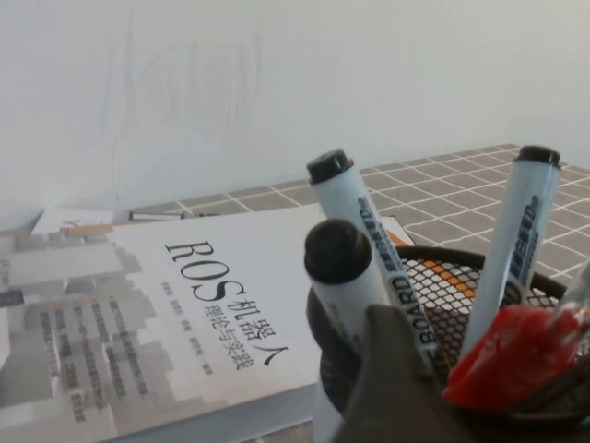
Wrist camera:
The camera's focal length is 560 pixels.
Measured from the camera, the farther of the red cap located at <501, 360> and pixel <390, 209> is pixel <390, 209>.
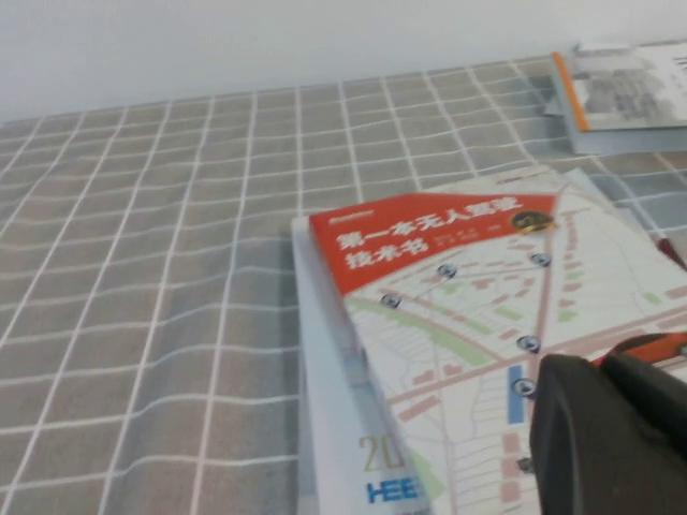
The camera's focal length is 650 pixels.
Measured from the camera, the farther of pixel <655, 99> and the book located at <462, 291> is pixel <655, 99>.
